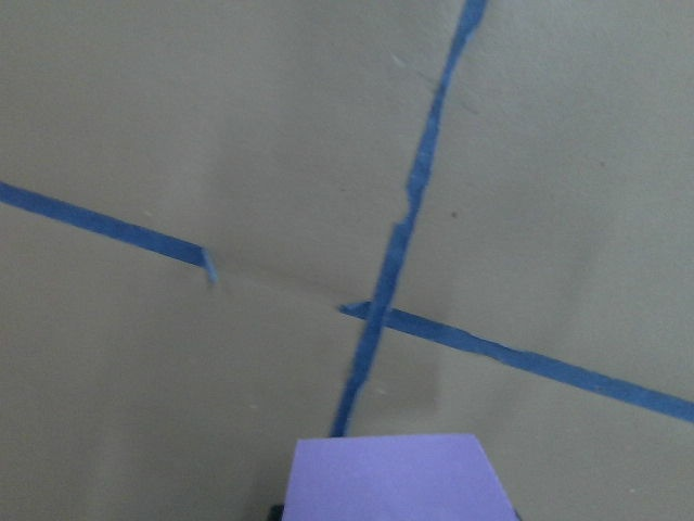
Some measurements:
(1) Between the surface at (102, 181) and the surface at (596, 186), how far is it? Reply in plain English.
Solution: The distance is about 24.1 cm.
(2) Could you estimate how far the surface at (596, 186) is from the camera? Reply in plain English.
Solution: Approximately 24.0 cm.
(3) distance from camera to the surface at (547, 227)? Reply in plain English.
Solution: Maybe 24.2 cm.
